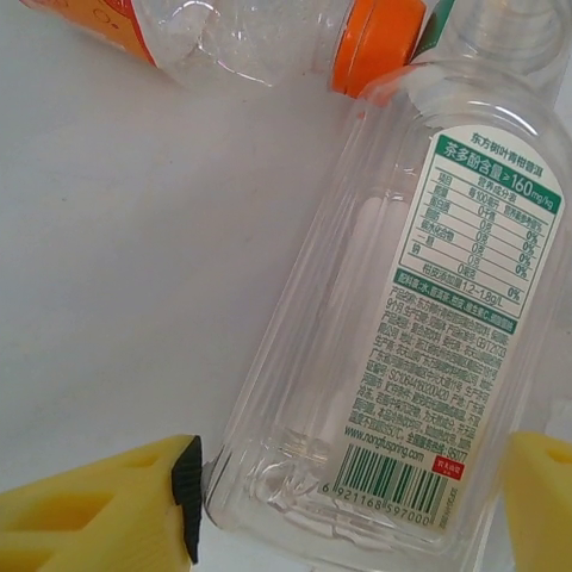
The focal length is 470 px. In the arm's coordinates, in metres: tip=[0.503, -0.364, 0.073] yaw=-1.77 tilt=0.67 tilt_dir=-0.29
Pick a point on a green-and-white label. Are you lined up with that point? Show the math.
Green-and-white label: pixel (440, 358)
Going straight down, the gripper lands at: (352, 459)
Gap right in the picture ≈ 0.016 m
Gap up in the picture ≈ 0.020 m
Picture right, in the arm's axes = (cos(yaw), sin(yaw)) = (cos(-1.77), sin(-1.77)) = (-0.198, -0.980)
Picture up, in the arm's axes = (-sin(yaw), cos(yaw)) = (0.980, -0.198)
Move = gap right × picture right + gap up × picture up = 0.016 × (-0.198, -0.980) + 0.020 × (0.980, -0.198) = (0.016, -0.020) m
Goal = tip + move = (0.503, -0.364) + (0.016, -0.020) = (0.519, -0.384) m
Distance to move = √(0.016² + (-0.020)²) = 0.026 m
Lined up (within 0.02 m)? 0.026 ≥ 0.02, so no
